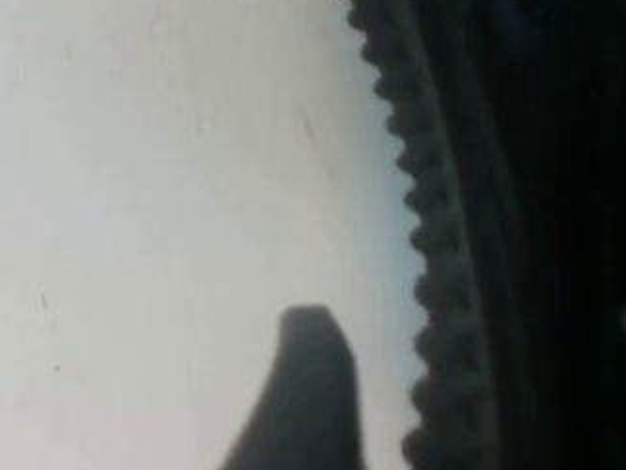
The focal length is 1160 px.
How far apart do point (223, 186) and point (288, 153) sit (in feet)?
0.091

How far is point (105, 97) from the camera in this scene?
362 mm

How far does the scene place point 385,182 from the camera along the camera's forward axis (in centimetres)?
41.2

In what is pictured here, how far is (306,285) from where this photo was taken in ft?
1.289

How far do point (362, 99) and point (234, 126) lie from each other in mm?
52

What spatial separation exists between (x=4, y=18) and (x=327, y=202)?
12.5 centimetres

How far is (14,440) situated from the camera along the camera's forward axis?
34.0 cm

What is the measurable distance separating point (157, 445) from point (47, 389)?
0.131 ft

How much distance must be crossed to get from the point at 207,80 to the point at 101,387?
0.347 feet

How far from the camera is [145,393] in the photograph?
361 mm

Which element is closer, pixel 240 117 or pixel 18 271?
pixel 18 271

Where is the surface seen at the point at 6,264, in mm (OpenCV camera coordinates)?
(-92, 9, 343)

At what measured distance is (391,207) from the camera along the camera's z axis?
41.2 centimetres

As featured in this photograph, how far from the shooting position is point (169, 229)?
0.370 m

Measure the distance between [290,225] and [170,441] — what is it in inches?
3.23

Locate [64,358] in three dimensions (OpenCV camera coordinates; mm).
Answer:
(-75, 38, 349)

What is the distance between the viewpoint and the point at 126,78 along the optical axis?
36.7cm

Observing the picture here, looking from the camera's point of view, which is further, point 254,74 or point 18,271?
point 254,74

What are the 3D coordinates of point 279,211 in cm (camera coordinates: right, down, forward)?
(-1.1, -0.8, 39.0)

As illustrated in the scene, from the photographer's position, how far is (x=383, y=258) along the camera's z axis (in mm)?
409

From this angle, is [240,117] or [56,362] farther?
[240,117]
